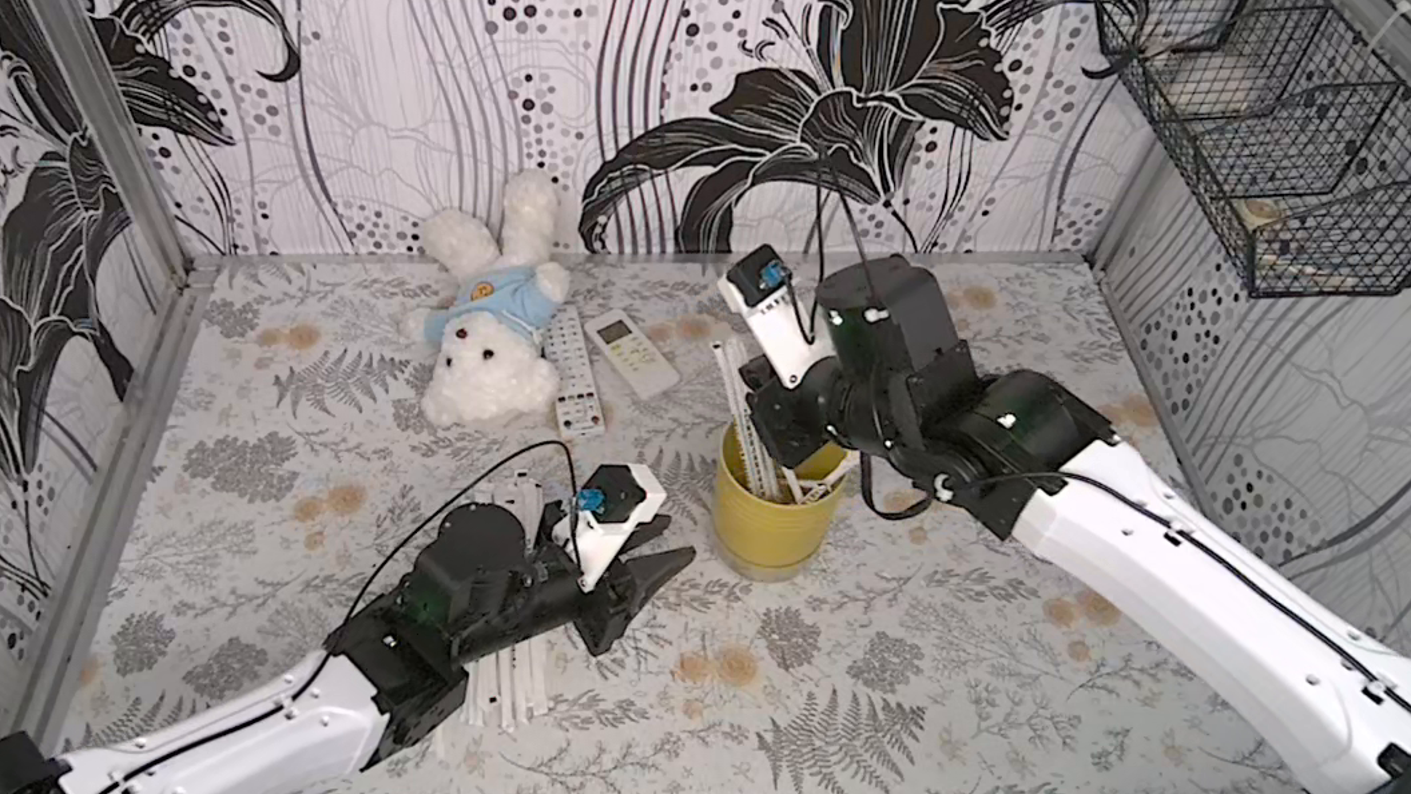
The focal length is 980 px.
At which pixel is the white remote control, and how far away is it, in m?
(573, 397), 1.080 m
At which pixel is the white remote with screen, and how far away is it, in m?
(624, 346), 1.134 m
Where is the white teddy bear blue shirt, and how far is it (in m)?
(493, 362), 1.022 m
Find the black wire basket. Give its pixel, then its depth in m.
(1318, 120), 0.907 m
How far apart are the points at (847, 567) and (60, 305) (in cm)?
85.5
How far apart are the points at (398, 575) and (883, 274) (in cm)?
59.8
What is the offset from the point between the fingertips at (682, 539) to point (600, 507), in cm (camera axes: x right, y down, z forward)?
-6.5, -4.3, -11.4
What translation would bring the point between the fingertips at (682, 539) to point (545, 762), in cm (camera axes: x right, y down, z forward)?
-11.1, 21.3, 9.1
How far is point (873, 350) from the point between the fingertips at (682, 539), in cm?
26.1
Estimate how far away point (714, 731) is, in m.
0.867
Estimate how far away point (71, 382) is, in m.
1.042
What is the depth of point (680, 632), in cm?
92.6
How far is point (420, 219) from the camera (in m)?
1.218
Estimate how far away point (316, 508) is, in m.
1.019
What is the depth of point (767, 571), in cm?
95.0
